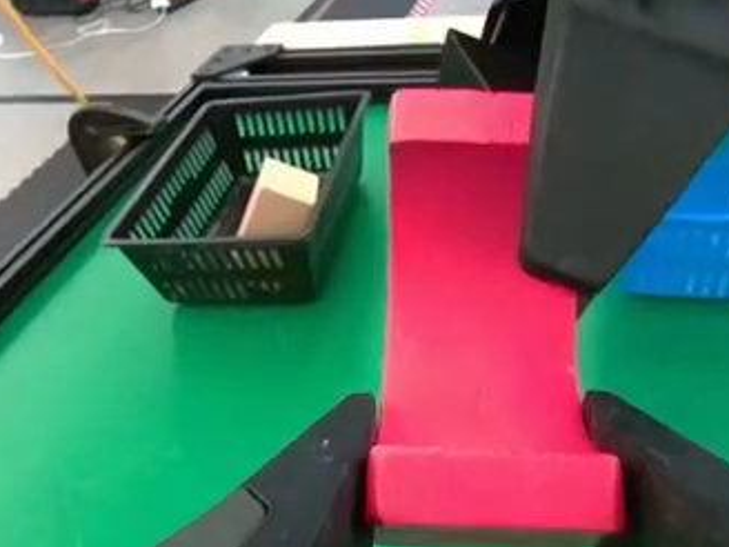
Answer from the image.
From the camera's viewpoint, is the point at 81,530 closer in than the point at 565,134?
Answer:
nope
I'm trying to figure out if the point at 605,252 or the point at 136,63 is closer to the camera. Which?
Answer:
the point at 605,252
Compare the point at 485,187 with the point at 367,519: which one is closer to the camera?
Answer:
the point at 367,519
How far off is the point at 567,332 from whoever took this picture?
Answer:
about 0.100 metres
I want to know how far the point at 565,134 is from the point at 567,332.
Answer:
about 0.027 metres
